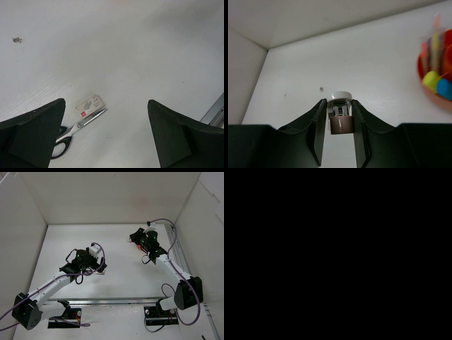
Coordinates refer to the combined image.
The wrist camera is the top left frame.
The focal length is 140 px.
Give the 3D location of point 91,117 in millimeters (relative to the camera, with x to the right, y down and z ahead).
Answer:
(-41, 68, 300)

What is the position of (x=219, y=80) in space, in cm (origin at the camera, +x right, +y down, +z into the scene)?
(29.1, -1.6, 36.1)

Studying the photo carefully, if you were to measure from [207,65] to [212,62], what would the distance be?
0.064 ft

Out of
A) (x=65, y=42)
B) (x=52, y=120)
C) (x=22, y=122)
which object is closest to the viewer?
(x=22, y=122)

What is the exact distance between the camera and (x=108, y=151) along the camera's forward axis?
0.292 m

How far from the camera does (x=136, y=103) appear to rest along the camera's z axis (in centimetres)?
32.1

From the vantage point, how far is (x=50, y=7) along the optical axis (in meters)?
0.348

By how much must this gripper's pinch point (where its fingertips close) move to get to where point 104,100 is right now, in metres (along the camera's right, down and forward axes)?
(-0.009, 0.016, 0.164)

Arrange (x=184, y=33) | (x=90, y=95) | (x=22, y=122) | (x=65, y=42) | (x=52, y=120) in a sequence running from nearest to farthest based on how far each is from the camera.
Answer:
(x=22, y=122)
(x=52, y=120)
(x=90, y=95)
(x=65, y=42)
(x=184, y=33)

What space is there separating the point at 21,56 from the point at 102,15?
0.729 ft

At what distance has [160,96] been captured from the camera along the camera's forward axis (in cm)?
33.2

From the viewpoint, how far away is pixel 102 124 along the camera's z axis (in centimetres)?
30.2

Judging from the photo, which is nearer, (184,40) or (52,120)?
(52,120)

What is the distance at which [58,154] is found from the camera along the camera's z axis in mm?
276

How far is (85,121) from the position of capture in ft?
0.970

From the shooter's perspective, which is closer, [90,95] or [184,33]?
[90,95]

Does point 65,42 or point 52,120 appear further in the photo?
point 65,42

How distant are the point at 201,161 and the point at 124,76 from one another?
0.274 metres

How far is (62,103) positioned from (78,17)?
28.9cm

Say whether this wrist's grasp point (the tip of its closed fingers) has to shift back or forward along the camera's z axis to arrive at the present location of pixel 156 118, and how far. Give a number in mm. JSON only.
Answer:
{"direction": "back", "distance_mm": 30}

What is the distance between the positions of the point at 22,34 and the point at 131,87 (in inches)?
11.47

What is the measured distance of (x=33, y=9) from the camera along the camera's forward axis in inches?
13.46

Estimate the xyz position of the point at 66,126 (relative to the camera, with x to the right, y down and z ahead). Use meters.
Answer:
(-0.095, 0.087, 0.292)

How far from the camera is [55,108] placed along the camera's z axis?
4.95 inches

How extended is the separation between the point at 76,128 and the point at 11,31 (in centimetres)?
27.6

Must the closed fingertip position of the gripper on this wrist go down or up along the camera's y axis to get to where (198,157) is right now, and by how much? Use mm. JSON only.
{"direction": "down", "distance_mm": 18}

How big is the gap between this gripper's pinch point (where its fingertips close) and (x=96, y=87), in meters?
0.171
